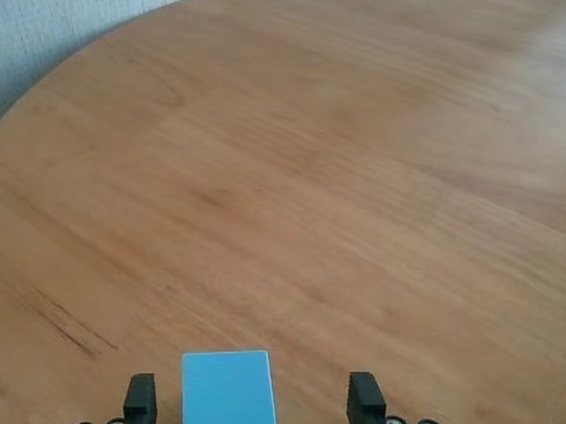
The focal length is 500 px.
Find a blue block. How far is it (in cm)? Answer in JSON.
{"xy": [229, 401], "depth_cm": 16.3}
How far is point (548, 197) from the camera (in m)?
0.26
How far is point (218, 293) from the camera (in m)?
0.23
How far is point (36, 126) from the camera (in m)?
0.31
